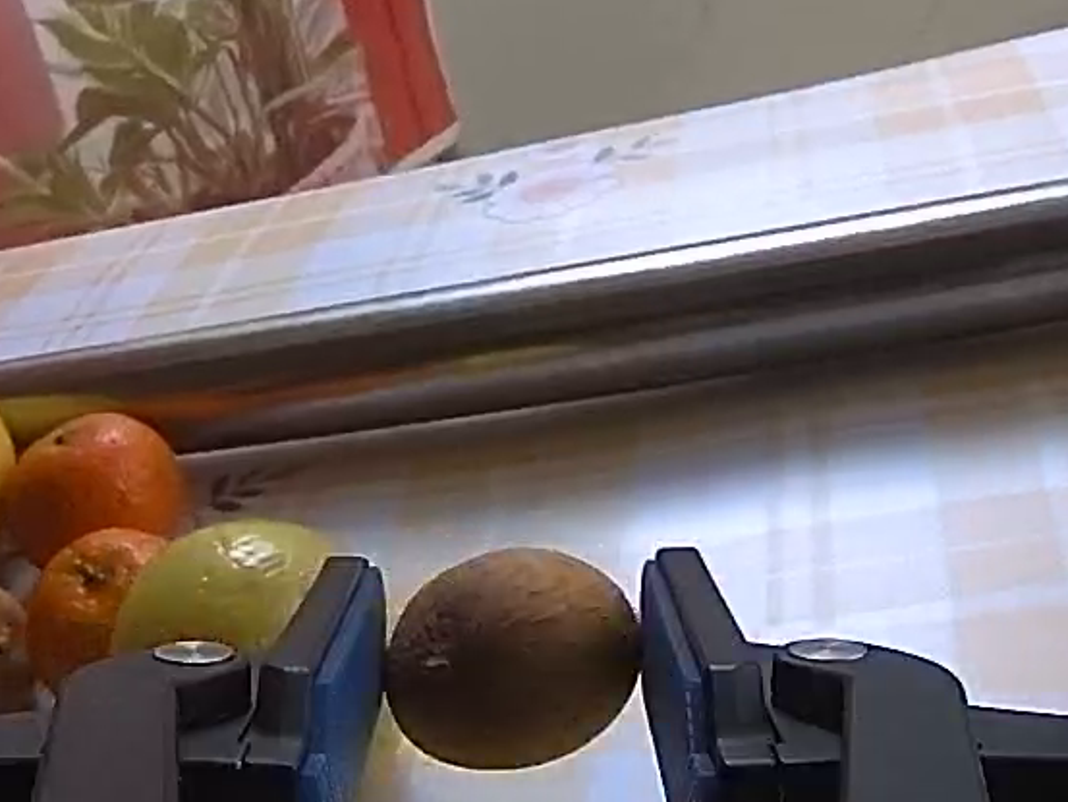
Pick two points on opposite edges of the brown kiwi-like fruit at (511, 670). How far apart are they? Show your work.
True size: about 2.1 cm
Edge pixels: (511, 547), (511, 768)
Apparent size = 768 - 547 = 221 px
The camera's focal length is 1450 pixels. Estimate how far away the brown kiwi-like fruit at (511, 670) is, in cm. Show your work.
Distance from the camera = focal length * true size / apparent size = 1450 * 2.1 / 221 = 13.8 cm
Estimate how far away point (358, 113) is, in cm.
122.8
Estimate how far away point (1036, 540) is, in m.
0.225
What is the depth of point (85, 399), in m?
0.315
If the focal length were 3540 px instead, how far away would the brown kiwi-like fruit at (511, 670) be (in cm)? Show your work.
Distance from the camera = focal length * true size / apparent size = 3540 * 2.1 / 221 = 33.6 cm
